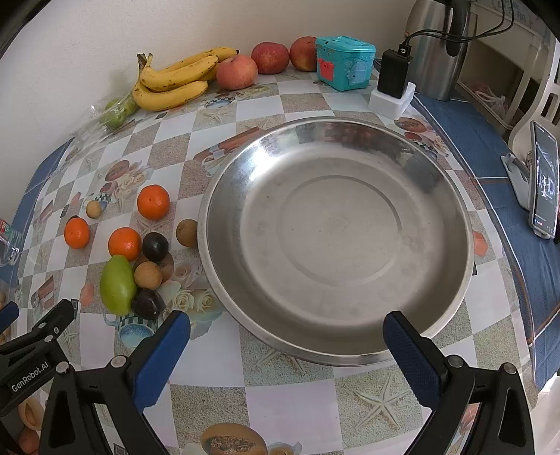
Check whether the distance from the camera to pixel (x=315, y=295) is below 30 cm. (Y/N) Y
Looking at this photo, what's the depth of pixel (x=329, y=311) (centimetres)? It's roughly 16.2 cm from the lens.
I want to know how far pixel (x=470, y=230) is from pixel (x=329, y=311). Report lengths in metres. ~0.142 m
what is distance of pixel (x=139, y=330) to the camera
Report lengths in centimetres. 16.4 cm or so.
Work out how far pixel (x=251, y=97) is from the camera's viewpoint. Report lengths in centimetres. About 32.5 cm from the camera.
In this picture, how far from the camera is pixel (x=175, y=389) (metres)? Estimated at 0.137 m.
